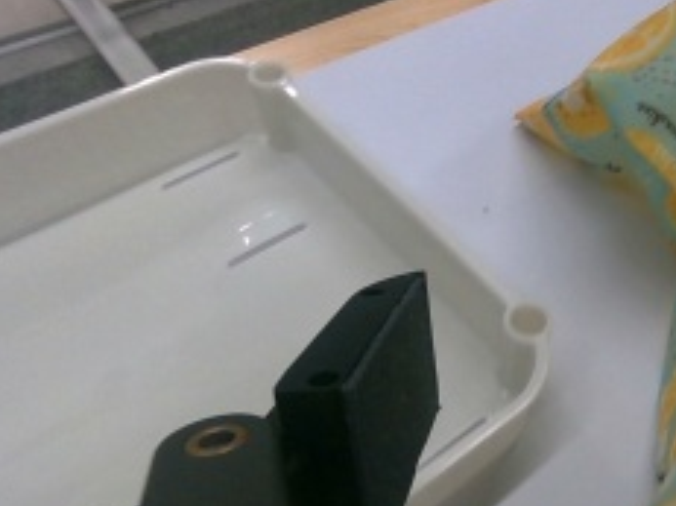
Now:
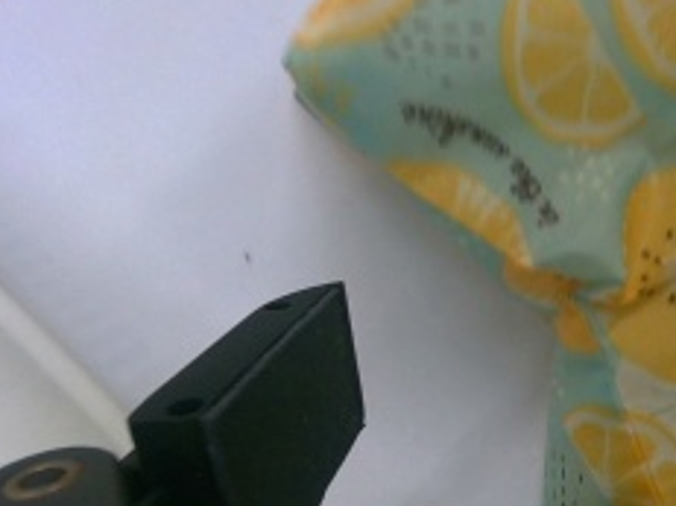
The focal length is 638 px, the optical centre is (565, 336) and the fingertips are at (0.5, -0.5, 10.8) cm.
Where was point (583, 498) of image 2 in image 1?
out of view
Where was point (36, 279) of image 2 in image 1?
[379, 204]
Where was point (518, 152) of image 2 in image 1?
out of view
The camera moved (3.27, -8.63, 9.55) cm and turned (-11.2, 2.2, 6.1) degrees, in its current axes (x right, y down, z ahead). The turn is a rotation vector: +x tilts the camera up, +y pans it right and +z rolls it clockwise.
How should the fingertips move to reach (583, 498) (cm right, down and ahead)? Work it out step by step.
Same point in image 1: out of view, so can't triangulate
Depth ~ 15.5 cm
Right of the camera = (x - centre x) * depth / focal length = (583 - 565) * 15.5 / 638 = 0.4 cm
Down from the camera = (y - centre y) * depth / focal length = (498 - 336) * 15.5 / 638 = 3.9 cm
Offset = (right, down, depth) - fingertips = (0.4, 3.9, 15.5) - (0.5, -0.5, 10.8) = (-0.1, 4.4, 4.7) cm
Would closing now pinch that exact spot? no
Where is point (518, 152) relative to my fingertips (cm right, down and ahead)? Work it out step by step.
Same point in image 1: out of view, so can't triangulate
Depth ~ 14.9 cm
Right of the camera = (x - centre x) * depth / focal length = (518 - 565) * 14.9 / 638 = -1.1 cm
Down from the camera = (y - centre y) * depth / focal length = (152 - 336) * 14.9 / 638 = -4.3 cm
Offset = (right, down, depth) - fingertips = (-1.1, -4.3, 14.9) - (0.5, -0.5, 10.8) = (-1.6, -3.8, 4.1) cm
Would closing now pinch that exact spot? no
